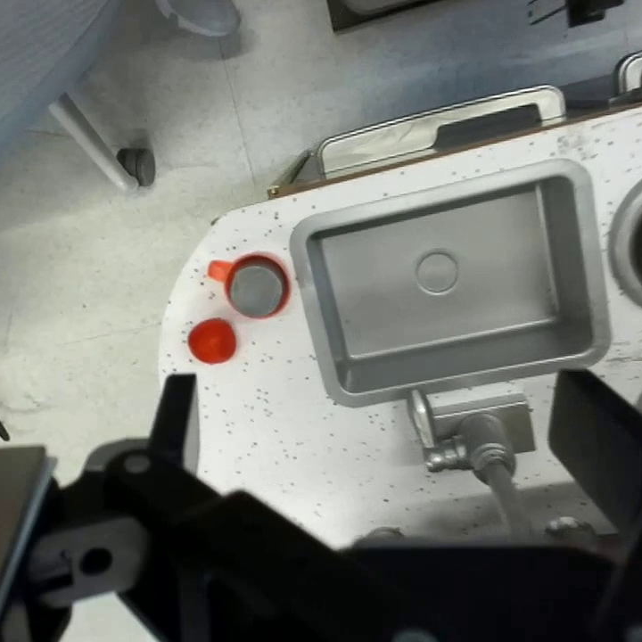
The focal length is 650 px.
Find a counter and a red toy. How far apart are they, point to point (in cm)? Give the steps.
Counter: pixel (269, 446), depth ≈ 65.0 cm
Red toy: pixel (212, 341), depth ≈ 59.3 cm
Offset in the image plane ≈ 11.7 cm
Depth offset = 65.0 − 59.3 = 5.7 cm
Distance = √(offset in the image plane² + depth offset²) = √(11.7² + 5.7²) = 13.0 cm
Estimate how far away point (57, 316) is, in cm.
126.1
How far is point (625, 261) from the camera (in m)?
0.510
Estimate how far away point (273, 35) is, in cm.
105.5
